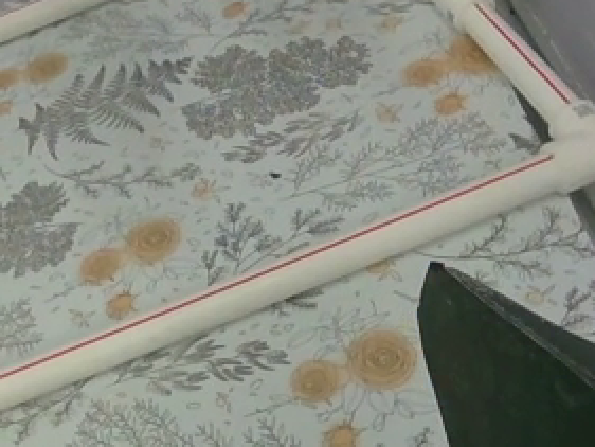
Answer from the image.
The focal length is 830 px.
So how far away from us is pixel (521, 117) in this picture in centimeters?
59.0 centimeters
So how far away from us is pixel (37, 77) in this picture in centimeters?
70.6 centimeters
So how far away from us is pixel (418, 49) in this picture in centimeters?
64.9 centimeters
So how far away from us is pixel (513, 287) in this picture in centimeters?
51.1 centimeters
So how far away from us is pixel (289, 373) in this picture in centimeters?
49.6 centimeters
